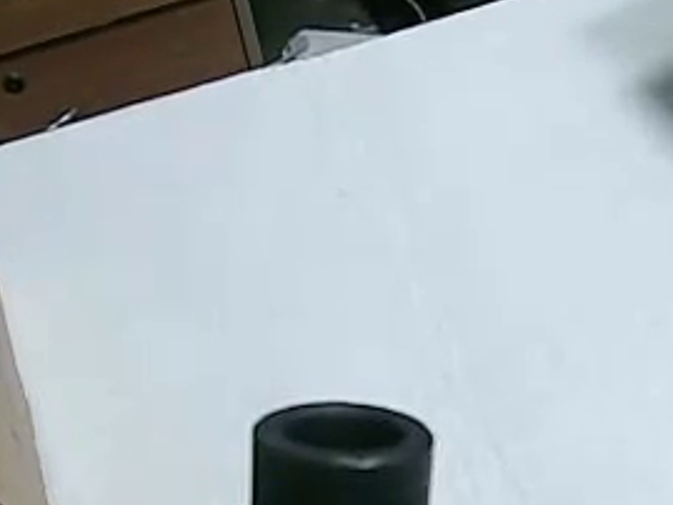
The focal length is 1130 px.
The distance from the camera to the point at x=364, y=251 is 350 mm.
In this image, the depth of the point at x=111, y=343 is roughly 340 mm.
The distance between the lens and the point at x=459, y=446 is 287 mm.
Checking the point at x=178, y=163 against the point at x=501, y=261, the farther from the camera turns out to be the point at x=178, y=163.
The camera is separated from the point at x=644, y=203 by 343 mm.
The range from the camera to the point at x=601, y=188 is 351 mm.
